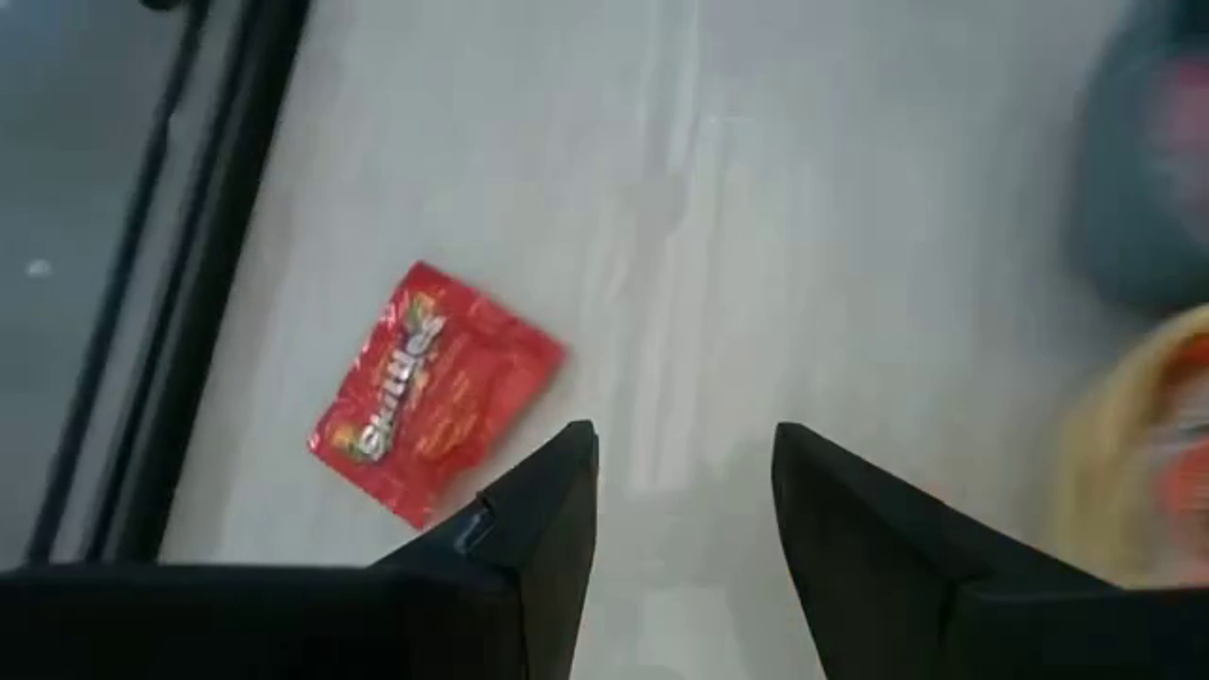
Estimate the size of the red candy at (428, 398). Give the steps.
Real size ≈ 8.3 cm
Edges: (364, 490), (495, 303)
Apparent size = √((495 - 364)² + (490 - 303)²) = 228 px
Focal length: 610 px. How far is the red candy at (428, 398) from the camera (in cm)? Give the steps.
Depth = focal length · real size / apparent size = 610 · 8.3 / 228 = 22.2 cm
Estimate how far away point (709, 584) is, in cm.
19.5
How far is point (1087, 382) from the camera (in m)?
0.181
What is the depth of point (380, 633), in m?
0.035
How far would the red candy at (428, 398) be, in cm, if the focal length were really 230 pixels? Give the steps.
Depth = focal length · real size / apparent size = 230 · 8.3 / 228 = 8.4 cm
